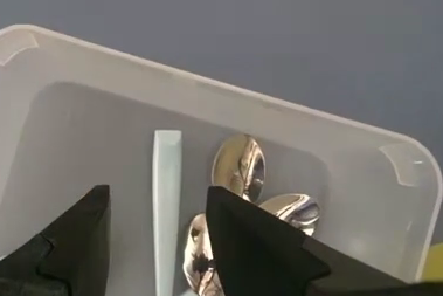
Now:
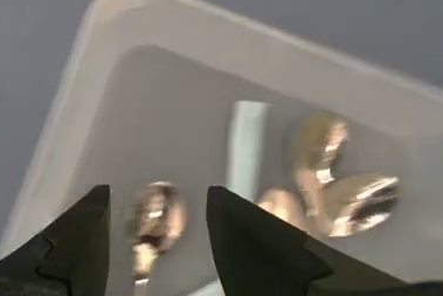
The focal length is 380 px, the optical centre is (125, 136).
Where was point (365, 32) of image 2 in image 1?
[274, 54]
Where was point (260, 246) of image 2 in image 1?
on the gripper
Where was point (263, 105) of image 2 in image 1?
[179, 133]
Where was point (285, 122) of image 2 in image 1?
[205, 147]
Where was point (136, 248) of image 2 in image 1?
hidden
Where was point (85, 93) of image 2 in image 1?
[6, 132]
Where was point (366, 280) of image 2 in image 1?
on the gripper
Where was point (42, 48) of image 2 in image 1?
out of view
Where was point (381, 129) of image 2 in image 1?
[298, 147]
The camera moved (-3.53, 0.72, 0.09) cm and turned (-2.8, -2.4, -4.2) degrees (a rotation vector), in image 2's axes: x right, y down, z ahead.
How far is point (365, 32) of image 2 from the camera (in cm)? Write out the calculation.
In image 1: (274, 54)
Lens distortion: small
Corrected for the turn = (274, 54) rotated by (2.8, 2.4, 4.2) degrees = (301, 45)
Disparity in x = 301 - 365 = -64 px
Pixels from centre = 301 - 125 = 176 px
Depth = (focal length * move right - pixels from centre * move ahead) / disparity = (380 * (-3.53) - 176 * 0.09) / (-64) = (-1341.4 - 15.84) / (-64) = -1357.24 / (-64) = 21.2 cm
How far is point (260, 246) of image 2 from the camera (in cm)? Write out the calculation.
In image 1: it moves with the camera, so can't triangulate
Depth ≈ 7.2 cm
